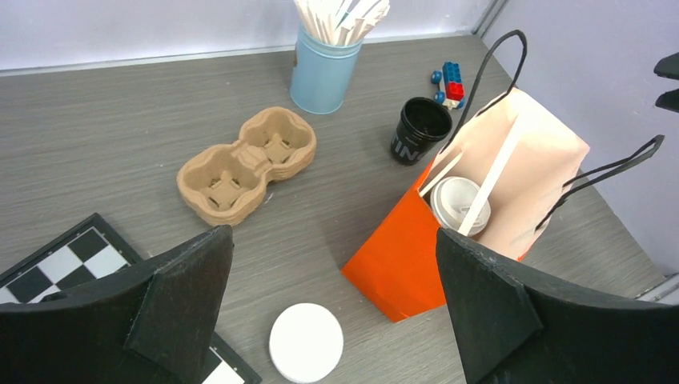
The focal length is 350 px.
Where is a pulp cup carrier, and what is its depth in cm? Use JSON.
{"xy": [246, 163], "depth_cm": 49.7}
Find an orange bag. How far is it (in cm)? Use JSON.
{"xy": [396, 264], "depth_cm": 39.5}
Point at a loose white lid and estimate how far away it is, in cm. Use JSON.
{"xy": [307, 342], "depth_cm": 42.8}
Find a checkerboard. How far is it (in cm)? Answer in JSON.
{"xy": [72, 264], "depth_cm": 43.0}
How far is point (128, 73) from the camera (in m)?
0.61
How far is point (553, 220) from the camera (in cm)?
67.2
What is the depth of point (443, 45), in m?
0.87
